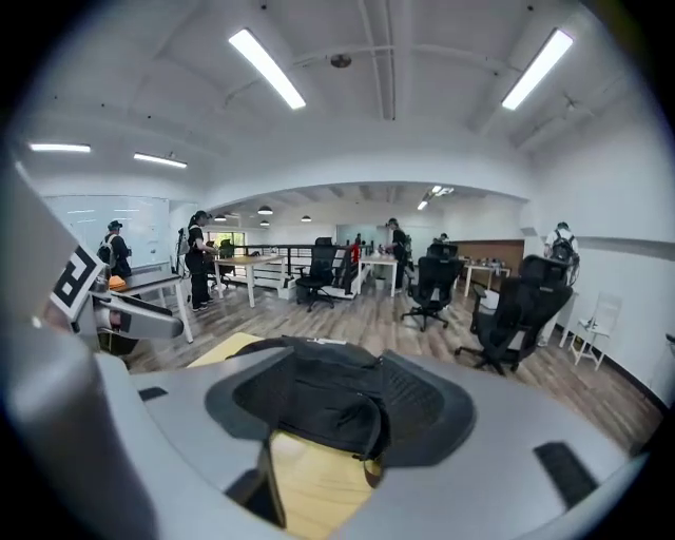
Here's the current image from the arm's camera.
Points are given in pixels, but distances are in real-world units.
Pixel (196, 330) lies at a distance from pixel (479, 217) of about 7.28 meters.
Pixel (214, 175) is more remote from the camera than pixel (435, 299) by 1.75 meters.
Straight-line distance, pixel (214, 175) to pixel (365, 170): 4.35 meters.
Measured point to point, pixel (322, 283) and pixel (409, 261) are 2.20 meters apart.
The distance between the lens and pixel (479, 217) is 4.01 meters.
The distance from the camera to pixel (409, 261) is 3.54 meters.
